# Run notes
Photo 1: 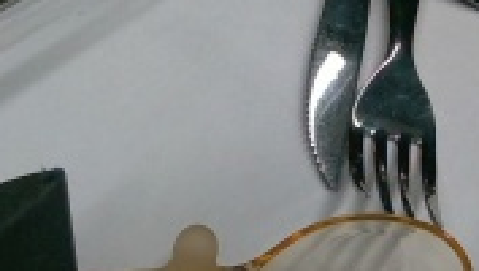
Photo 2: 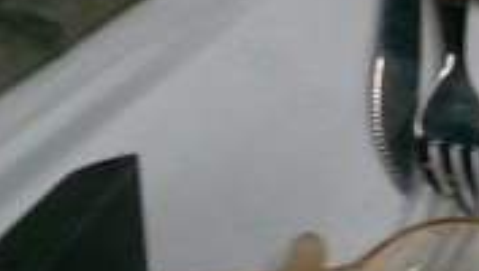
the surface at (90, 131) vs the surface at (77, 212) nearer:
surface at (77, 212)
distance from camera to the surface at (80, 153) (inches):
7.0
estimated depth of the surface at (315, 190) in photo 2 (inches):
6.6
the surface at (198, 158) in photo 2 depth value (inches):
6.9
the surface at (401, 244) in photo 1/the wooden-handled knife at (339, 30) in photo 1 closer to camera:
surface at (401, 244) in photo 1
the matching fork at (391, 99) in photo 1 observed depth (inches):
6.5
